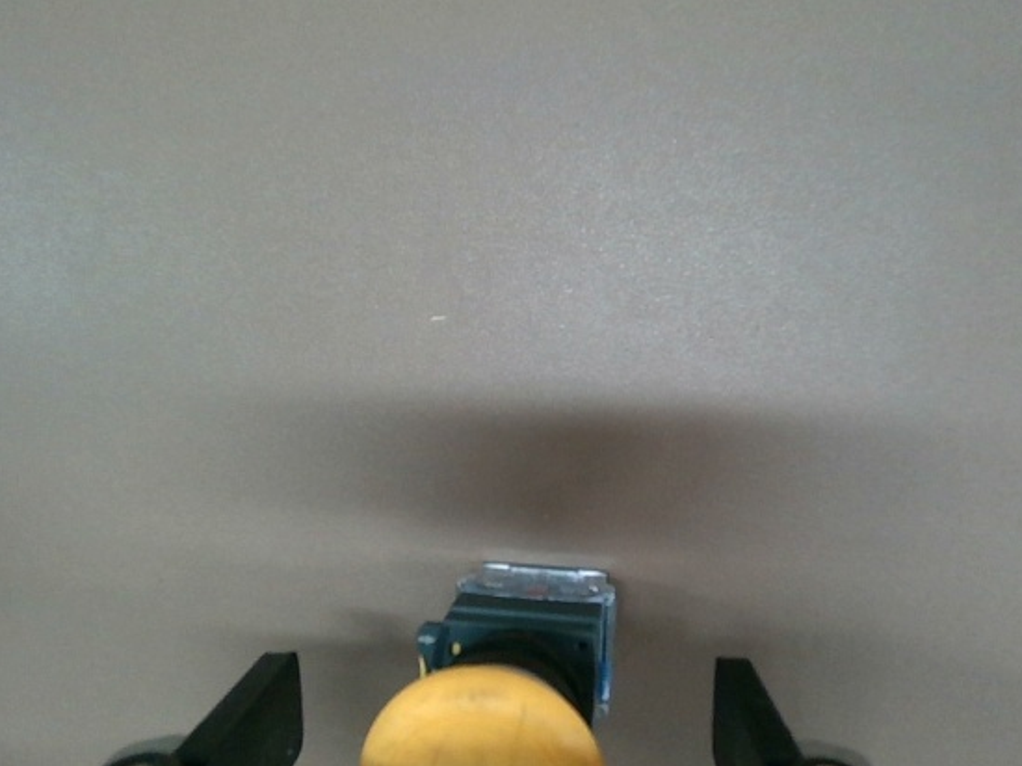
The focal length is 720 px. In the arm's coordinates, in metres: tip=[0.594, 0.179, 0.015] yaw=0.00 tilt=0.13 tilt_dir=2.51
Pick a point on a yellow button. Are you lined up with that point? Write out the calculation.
Yellow button: at (493, 757)
Going straight down, the gripper lands at: (514, 677)
Offset right in the image ≈ 0.007 m, ignoring height (the point only appears left of the landing spot because of the viewpoint)
Offset up in the image ≈ 0.012 m, ignoring height (the point only appears below the landing spot because of the viewpoint)
Image right, in the arm's axes = (cos(yaw), sin(yaw)) = (cos(0.00), sin(0.00)) = (1.000, 0.000)
Image up, in the arm's axes = (-sin(yaw), cos(yaw)) = (0.000, 1.000)
Move = offset right · image right + offset up · image up = 0.007 · (1.000, 0.000) + 0.012 · (0.000, 1.000) = (0.007, 0.012) m
Goal = tip + move = (0.594, 0.179) + (0.007, 0.012) = (0.601, 0.191) m
Length of the move = √(0.007² + 0.012²) = 0.014 m
Lined up (within 0.02 m)? 0.014 < 0.02, so yes
